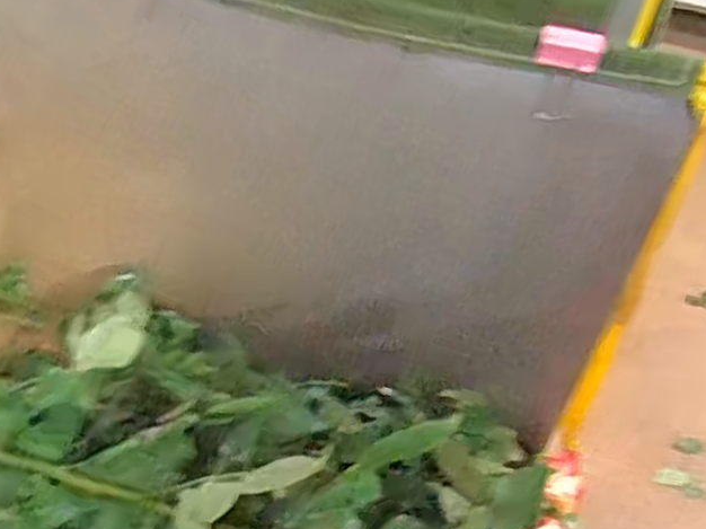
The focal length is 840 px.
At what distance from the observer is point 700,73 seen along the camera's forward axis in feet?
1.53

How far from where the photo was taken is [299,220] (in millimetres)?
658

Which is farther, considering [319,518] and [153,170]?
[153,170]

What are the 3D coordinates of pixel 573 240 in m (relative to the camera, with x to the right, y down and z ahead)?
(0.152, -0.016, 0.598)

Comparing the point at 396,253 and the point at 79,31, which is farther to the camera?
the point at 396,253

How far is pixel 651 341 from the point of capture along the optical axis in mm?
2131

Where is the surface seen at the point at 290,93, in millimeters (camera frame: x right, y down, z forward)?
(-43, -114, 567)

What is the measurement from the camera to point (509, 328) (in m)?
0.67

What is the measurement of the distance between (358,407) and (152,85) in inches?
11.71

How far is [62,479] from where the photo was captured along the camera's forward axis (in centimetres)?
59.2

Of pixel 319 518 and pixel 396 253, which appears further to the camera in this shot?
pixel 396 253

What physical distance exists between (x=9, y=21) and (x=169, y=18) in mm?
138

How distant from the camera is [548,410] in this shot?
0.70 metres

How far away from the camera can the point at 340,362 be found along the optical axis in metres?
0.73

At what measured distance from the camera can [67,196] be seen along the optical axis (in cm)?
70.5

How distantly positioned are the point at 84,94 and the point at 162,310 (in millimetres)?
203

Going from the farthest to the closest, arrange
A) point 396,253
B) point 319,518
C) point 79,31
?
1. point 396,253
2. point 79,31
3. point 319,518

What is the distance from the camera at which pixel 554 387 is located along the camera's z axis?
2.260 feet

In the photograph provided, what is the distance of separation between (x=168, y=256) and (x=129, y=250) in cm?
3.7

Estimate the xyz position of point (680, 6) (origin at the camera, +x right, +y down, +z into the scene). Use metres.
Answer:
(0.849, -0.671, 2.266)

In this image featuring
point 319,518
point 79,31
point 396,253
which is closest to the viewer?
point 319,518

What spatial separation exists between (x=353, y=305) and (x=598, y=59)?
29.5cm

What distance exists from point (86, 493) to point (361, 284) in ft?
0.86
